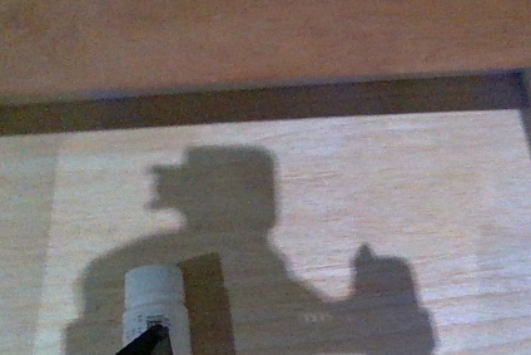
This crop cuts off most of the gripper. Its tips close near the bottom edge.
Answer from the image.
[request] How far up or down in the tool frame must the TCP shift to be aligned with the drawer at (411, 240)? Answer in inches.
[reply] The up/down offset of the drawer at (411, 240) from the tool axis, in the gripper frame, is 2.7 inches down.
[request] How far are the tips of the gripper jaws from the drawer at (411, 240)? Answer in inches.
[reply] The drawer at (411, 240) lies roughly 6.8 inches from the fingertips.
